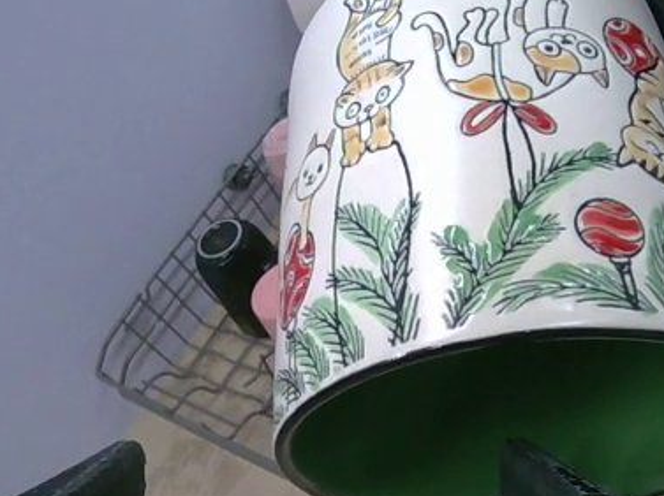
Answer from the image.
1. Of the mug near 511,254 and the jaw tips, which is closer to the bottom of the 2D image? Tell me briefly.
The jaw tips are closer to the bottom edge than the mug near 511,254.
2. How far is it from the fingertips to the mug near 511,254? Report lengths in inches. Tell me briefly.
Roughly 2.6 inches.
